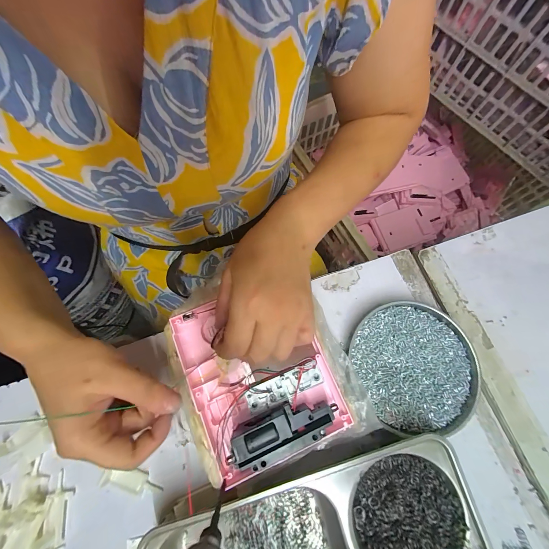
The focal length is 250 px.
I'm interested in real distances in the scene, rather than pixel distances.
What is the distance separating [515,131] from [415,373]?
0.738 metres

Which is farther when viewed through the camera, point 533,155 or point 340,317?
point 533,155

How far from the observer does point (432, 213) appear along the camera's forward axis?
2.652 feet

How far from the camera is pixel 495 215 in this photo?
3.423 ft

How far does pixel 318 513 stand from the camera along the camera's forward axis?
0.243 m

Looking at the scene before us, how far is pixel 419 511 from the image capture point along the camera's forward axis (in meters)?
0.221

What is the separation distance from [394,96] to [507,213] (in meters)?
1.076

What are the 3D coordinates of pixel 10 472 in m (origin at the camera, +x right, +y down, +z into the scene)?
(-0.269, 0.202, 0.259)

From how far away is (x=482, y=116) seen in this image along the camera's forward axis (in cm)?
67.8

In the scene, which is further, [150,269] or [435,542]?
[150,269]

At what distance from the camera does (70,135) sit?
15.7 centimetres

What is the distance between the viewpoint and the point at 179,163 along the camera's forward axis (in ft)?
0.617

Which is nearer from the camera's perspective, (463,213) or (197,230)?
(197,230)

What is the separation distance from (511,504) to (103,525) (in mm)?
408

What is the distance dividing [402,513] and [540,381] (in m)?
0.212

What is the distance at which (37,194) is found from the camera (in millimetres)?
184

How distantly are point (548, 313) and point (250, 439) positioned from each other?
367mm

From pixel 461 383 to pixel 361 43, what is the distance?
329 mm

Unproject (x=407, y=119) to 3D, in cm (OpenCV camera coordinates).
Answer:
(13.6, -15.9, 26.1)

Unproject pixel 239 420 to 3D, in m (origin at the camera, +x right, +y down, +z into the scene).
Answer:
(-0.034, 0.142, 0.247)

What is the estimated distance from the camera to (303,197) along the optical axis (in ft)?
0.763

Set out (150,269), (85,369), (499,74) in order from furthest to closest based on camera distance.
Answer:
(499,74) → (150,269) → (85,369)

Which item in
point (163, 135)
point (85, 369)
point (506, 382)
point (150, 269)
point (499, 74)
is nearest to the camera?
point (163, 135)
